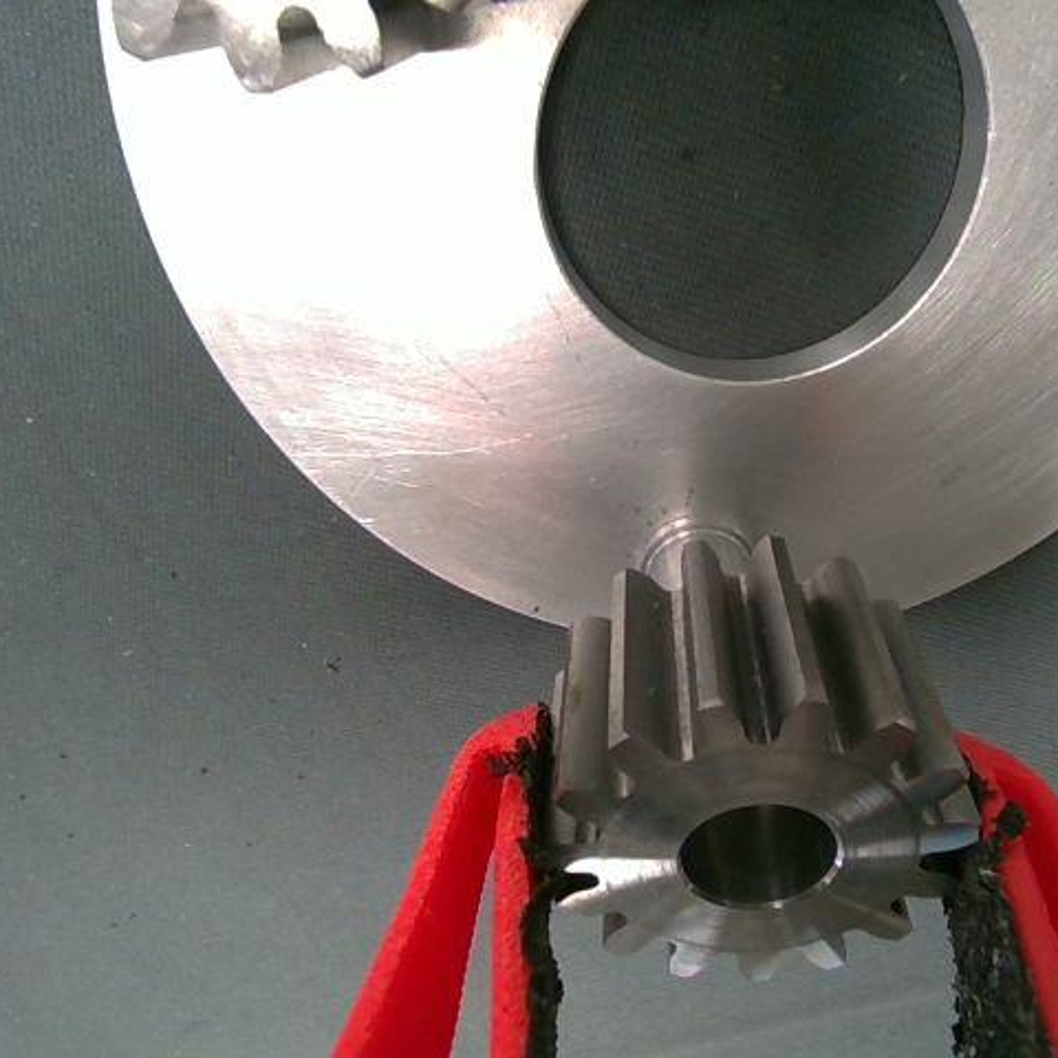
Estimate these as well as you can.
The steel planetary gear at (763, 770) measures 4 centimetres across.
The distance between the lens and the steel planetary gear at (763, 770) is 7 centimetres.
